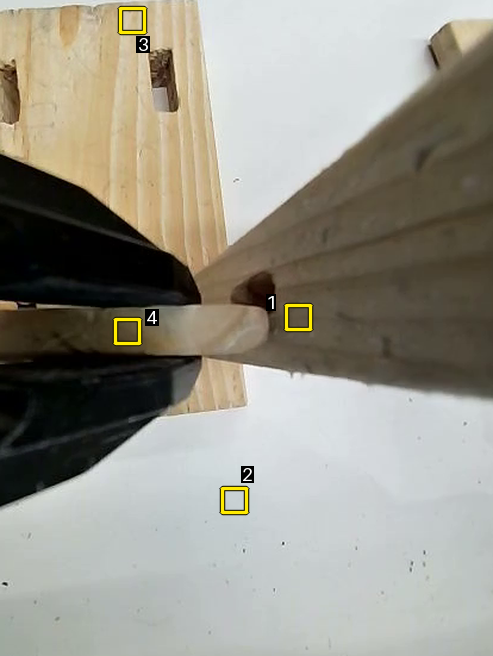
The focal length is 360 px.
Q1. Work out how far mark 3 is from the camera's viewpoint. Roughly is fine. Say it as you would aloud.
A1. One hundred sixty-four millimetres

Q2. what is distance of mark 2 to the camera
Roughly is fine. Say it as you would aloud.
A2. Two hundred sixteen millimetres

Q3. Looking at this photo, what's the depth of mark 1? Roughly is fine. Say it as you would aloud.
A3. Seventy-four millimetres

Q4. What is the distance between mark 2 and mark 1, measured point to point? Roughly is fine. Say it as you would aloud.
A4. One hundred seventy-seven millimetres

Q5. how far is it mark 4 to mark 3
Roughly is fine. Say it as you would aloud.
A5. One hundred seventy millimetres

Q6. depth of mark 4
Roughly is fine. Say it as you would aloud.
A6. Seventy-seven millimetres

